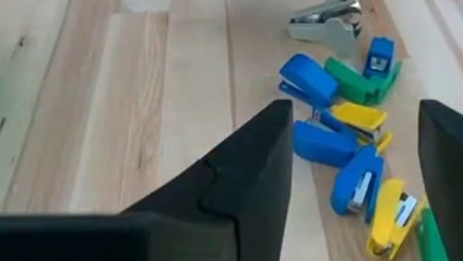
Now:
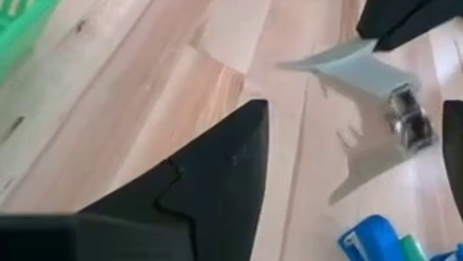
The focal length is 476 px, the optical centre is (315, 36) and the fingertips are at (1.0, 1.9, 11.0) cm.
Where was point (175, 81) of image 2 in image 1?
[110, 44]
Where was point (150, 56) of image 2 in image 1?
[84, 36]
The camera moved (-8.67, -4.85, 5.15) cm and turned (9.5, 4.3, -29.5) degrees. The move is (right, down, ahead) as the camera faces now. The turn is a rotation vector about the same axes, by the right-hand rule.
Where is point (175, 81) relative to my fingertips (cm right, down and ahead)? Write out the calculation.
Match in image 1: (110, 44)
Lens distortion: small
With the camera's turn undone = (110, 44) rotated by (-9.5, -4.3, 29.5) degrees = (72, 6)
Parallax in x = 72 − 175 = -103 px
Pixels from centre = 72 − 315 = -243 px
Depth = (focal length × move right − pixels from centre × move ahead) / parallax = (476 × (-8.67) − (-243) × 5.15) / (-103) = (-4126.92 − (-1251.45)) / (-103) = -2875.47 / (-103) = 27.9 cm
Right of the camera = (x − centre x) × depth / focal length = (175 − 315) × 27.9 / 476 = -8.2 cm
Down from the camera = (y − centre y) × depth / focal length = (81 − 36) × 27.9 / 476 = 2.6 cm
Offset = (right, down, depth) − fingertips = (-8.2, 2.6, 27.9) − (1.0, 1.9, 11.0) = (-9.2, 0.7, 16.9) cm
Is that point where the fingertips would close? no
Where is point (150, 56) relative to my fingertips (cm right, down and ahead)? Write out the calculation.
Match in image 1: (84, 36)
Lens distortion: small
With the camera's turn undone = (84, 36) rotated by (-9.5, -4.3, 29.5) degrees = (53, -14)
Parallax in x = 53 − 150 = -97 px
Pixels from centre = 53 − 315 = -262 px
Depth = (focal length × move right − pixels from centre × move ahead) / parallax = (476 × (-8.67) − (-262) × 5.15) / (-97) = (-4126.92 − (-1349.3)) / (-97) = -2777.62 / (-97) = 28.6 cm
Right of the camera = (x − centre x) × depth / focal length = (150 − 315) × 28.6 / 476 = -9.9 cm
Down from the camera = (y − centre y) × depth / focal length = (56 − 36) × 28.6 / 476 = 1.2 cm
Offset = (right, down, depth) − fingertips = (-9.9, 1.2, 28.6) − (1.0, 1.9, 11.0) = (-10.9, -0.7, 17.6) cm
Is that point where the fingertips would close? no
